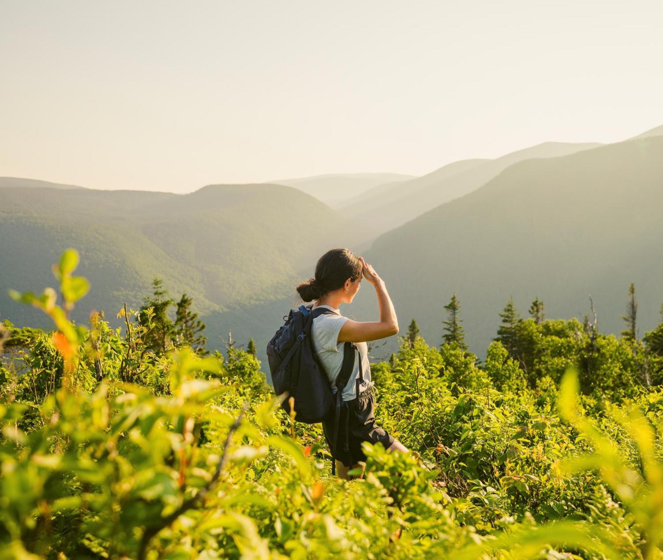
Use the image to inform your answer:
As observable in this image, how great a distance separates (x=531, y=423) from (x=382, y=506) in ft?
11.0

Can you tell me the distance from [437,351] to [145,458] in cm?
3352

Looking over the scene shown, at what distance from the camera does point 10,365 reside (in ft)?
12.3

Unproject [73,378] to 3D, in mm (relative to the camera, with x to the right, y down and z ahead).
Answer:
(-1751, 669, 2895)

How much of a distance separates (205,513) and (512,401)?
596 centimetres

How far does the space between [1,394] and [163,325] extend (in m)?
33.2

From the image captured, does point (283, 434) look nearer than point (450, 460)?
No

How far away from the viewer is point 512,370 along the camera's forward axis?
29.8m

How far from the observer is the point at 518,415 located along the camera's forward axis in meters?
4.39

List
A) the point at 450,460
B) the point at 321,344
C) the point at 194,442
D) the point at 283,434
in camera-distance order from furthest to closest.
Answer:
the point at 283,434 → the point at 450,460 → the point at 321,344 → the point at 194,442

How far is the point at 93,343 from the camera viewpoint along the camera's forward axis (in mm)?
2641

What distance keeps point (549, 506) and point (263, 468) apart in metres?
1.94

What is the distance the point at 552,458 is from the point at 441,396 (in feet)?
5.40

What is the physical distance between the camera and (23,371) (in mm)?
8781

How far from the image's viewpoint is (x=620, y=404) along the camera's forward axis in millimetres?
18938

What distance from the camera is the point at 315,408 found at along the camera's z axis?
2.77 meters

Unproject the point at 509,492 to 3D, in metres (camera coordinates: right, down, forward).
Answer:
(1.29, 1.54, 3.10)

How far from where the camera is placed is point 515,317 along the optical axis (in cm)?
5209

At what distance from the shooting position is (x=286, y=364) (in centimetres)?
285

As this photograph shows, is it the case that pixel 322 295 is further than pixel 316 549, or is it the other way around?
pixel 322 295

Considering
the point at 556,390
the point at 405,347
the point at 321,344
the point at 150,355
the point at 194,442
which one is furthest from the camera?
the point at 405,347

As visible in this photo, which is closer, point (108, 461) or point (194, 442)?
point (108, 461)

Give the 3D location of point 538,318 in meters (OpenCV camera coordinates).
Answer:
(30.21, 5.66, 62.34)
